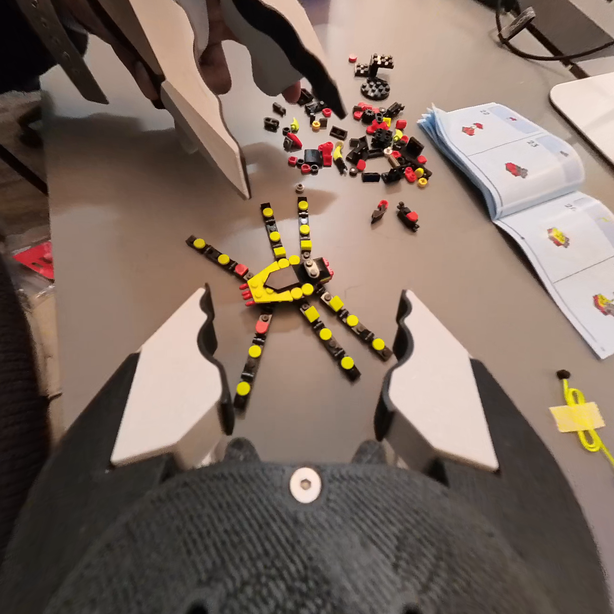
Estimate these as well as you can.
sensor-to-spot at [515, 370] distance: 185 millimetres
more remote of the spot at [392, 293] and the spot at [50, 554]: The spot at [392, 293]
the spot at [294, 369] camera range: 176 millimetres
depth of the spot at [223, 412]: 71 millimetres
